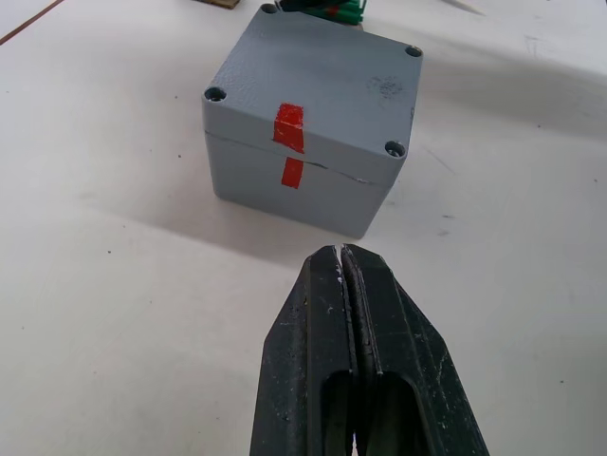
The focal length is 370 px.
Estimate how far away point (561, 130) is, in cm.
24.0
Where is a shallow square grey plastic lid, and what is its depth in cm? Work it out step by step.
Location: (353, 78)
Endpoints: (233, 52), (414, 106)
Apparent size = √((414 − 233)² + (106 − 52)²) = 189 px
Actual size ≈ 7.4 cm
Distance from the camera = focal length × actual size / apparent size = 370 × 7.4 / 189 = 14.5 cm
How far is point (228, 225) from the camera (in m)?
0.166
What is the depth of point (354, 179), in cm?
14.2
